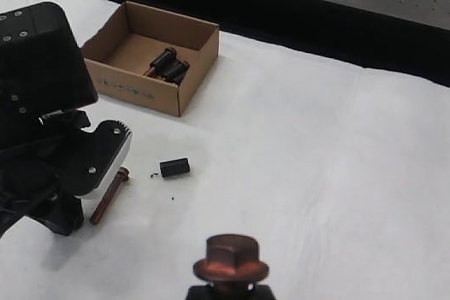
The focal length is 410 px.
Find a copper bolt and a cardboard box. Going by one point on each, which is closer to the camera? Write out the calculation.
Copper bolt: at (121, 179), depth: about 49.7 cm
Cardboard box: at (139, 32), depth: about 66.1 cm
Comparison: 49.7 < 66.1
Closer: copper bolt
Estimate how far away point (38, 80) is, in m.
0.275
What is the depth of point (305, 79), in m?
0.622
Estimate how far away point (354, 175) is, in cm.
52.0
